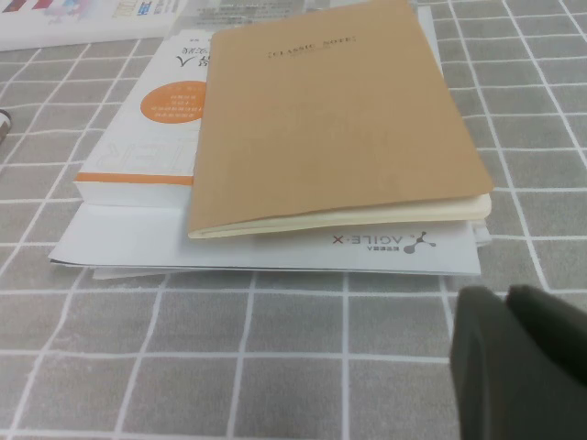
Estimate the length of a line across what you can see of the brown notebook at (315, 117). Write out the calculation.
Real span ≈ 14.0 cm
Edge pixels: (201, 125), (456, 108)
Span in pixels = √((456 - 201)² + (125 - 108)²) = 256 px
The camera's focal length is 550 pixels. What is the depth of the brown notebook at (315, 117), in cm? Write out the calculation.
Depth = focal length × real span / span in pixels = 550 × 14.0 / 256 = 30.1 cm
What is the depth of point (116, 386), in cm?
25.1
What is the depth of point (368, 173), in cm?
26.4
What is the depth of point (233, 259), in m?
0.272
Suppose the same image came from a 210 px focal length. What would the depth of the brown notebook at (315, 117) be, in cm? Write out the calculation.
Depth = focal length × real span / span in pixels = 210 × 14.0 / 256 = 11.5 cm
